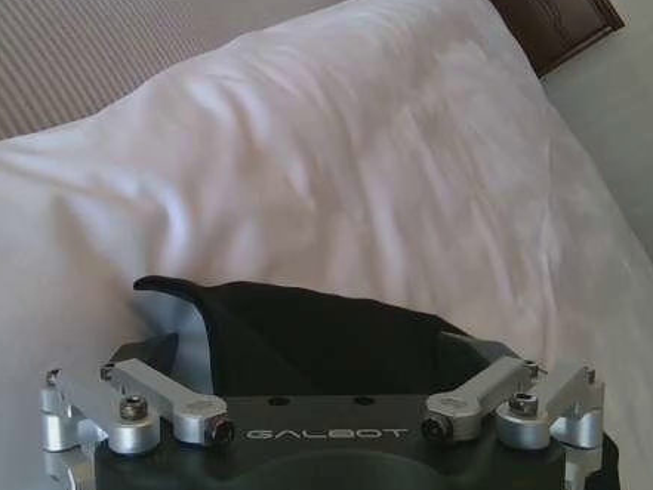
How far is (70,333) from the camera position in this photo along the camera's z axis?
172 millimetres

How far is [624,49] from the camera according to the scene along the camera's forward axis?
9.949ft

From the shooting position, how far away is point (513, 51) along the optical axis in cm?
119.7

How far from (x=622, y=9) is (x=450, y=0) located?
242.5 cm

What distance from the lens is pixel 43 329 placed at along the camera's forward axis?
0.17 meters

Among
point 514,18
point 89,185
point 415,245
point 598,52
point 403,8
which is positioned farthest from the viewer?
point 598,52

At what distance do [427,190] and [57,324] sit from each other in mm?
337

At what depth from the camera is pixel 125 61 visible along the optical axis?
0.53 m

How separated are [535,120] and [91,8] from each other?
0.71 meters

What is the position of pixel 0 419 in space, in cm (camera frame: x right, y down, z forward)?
(-8.6, 4.6, 14.9)

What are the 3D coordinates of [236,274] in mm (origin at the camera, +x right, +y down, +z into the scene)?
(-36, 12, 232)

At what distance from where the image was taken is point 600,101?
10.395ft

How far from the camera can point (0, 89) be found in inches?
15.67

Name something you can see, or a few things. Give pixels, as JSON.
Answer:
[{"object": "dark sleeve cloth", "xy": [290, 329]}]

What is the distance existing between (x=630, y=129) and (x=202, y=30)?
10.164 feet

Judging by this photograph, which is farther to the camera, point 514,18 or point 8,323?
point 514,18

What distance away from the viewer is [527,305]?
19.19 inches

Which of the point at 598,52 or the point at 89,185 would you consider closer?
the point at 89,185
